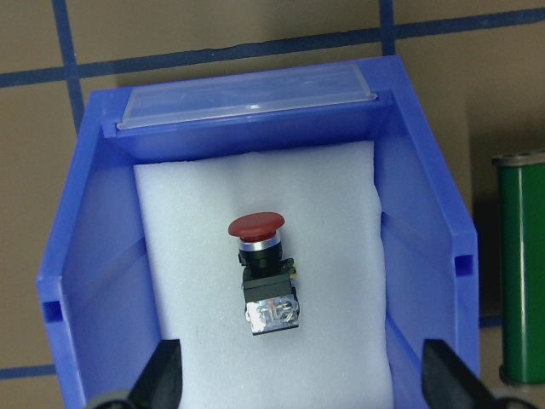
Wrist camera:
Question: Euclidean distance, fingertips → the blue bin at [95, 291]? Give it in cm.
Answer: 11.9

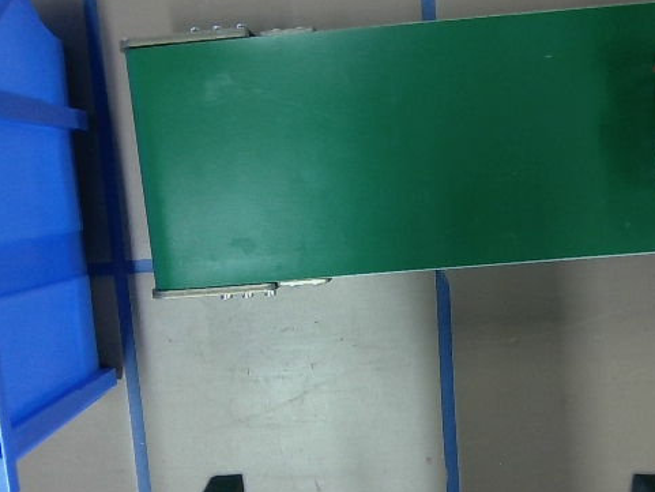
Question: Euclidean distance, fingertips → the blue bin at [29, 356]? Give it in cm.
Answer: 32.5

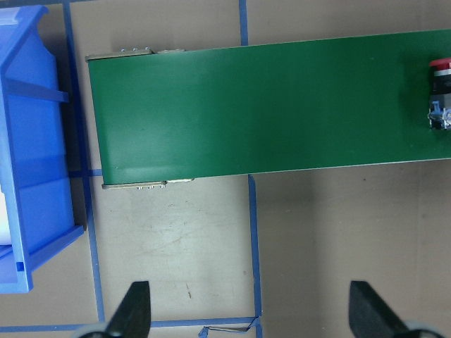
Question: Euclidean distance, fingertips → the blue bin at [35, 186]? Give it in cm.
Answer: 32.8

